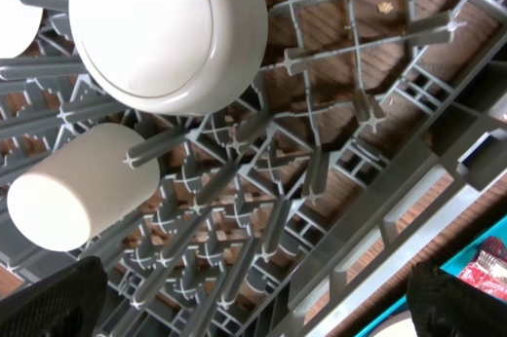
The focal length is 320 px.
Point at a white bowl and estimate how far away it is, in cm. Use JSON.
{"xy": [171, 45], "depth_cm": 16.7}
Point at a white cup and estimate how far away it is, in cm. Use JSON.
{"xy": [77, 185], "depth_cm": 19.7}
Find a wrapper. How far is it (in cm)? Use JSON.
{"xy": [506, 280], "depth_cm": 23.4}
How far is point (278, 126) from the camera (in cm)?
25.1
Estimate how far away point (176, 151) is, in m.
0.286
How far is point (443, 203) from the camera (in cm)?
15.7
